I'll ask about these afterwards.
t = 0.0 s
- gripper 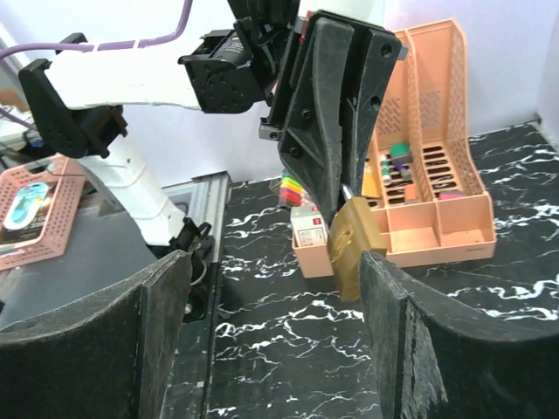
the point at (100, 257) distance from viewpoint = 0.878 m
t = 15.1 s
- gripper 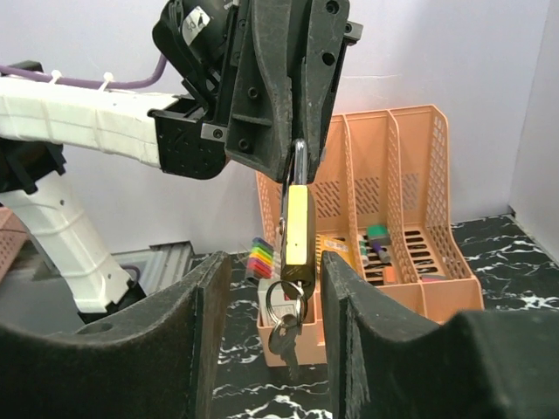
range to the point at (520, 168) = 0.787 m
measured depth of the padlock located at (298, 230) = 0.129 m
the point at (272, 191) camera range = 0.764 m
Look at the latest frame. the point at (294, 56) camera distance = 0.205 m
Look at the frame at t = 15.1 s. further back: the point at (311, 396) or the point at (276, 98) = the point at (311, 396)
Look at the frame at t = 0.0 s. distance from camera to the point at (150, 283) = 0.108 m
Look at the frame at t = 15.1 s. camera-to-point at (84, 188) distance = 0.809 m
